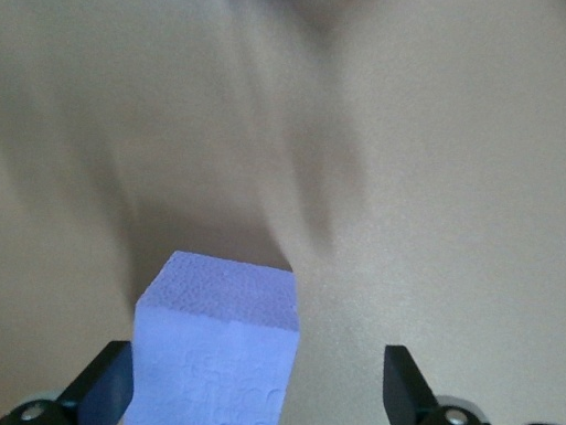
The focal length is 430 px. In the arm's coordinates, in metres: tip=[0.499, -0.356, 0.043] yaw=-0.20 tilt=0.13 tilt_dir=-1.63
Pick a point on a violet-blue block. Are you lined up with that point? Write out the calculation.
Violet-blue block: pixel (217, 322)
Going straight down, the gripper lands at: (259, 367)
Error right in the image ≈ -0.014 m
Error up in the image ≈ 0.023 m
Image right, in the arm's axes = (cos(yaw), sin(yaw)) = (cos(-0.20), sin(-0.20)) = (0.980, -0.199)
Image up, in the arm's axes = (-sin(yaw), cos(yaw)) = (0.199, 0.980)
Move = error right * image right + error up * image up = -0.014 * (0.980, -0.199) + 0.023 * (0.199, 0.980) = (-0.009, 0.025) m
Goal = tip + move = (0.499, -0.356) + (-0.009, 0.025) = (0.490, -0.331) m
Distance to move = sqrt((-0.009)^2 + 0.025^2) = 0.027 m
Lined up (within 0.02 m)? 0.027 >= 0.02, so no
